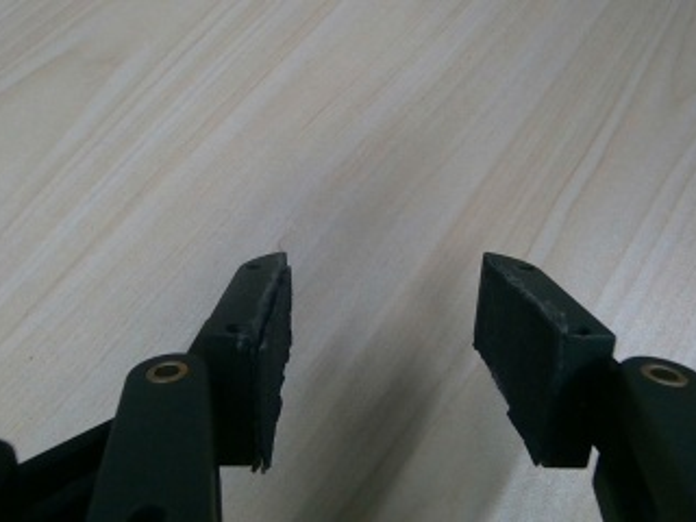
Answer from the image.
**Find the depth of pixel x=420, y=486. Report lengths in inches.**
I'd estimate 4.7 in.

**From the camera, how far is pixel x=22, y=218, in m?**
0.148 m, roughly.

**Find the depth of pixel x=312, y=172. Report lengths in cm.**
Roughly 15.1 cm from the viewpoint.

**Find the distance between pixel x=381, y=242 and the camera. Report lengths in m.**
Close to 0.142 m.

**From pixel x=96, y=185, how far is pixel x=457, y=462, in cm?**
The distance is about 13.6 cm.

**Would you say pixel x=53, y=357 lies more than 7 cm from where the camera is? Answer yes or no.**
Yes

